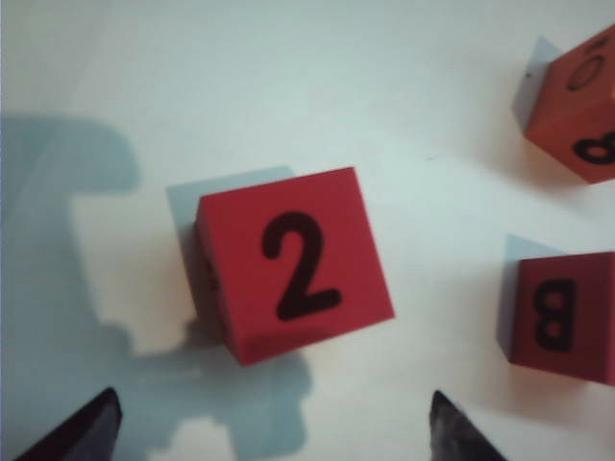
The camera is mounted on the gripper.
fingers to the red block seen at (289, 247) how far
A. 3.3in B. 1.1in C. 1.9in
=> C
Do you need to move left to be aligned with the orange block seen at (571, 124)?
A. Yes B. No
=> B
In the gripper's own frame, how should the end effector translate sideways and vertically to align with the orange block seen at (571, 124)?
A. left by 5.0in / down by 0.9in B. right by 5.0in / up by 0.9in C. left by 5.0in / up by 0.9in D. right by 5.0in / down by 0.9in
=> B
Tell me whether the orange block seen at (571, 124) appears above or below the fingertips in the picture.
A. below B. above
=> B
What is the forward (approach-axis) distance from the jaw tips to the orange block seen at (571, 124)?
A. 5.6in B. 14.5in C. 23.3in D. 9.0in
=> A
